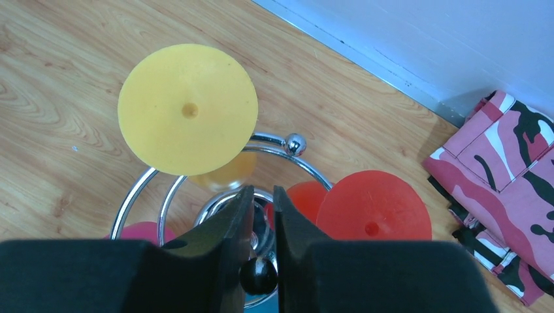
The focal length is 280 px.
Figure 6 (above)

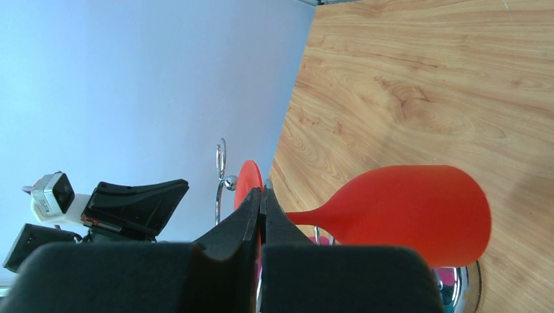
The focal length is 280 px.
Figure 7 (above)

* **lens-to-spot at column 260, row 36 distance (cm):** 76.7
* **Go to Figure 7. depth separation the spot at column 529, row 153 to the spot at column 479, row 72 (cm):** 5.2
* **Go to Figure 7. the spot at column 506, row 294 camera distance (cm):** 26.2
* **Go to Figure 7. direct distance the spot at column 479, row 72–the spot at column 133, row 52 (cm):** 72.0
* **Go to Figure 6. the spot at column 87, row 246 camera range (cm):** 3.3
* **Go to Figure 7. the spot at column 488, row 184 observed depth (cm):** 28.8
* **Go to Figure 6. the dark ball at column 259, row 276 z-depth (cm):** 9.4
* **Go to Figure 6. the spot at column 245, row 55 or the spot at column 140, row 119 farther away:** spot at column 245, row 55
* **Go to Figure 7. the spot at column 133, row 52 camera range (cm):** 70.0
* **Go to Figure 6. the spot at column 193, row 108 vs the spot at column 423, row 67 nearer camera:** spot at column 193, row 108
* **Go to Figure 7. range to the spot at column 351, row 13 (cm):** 56.6
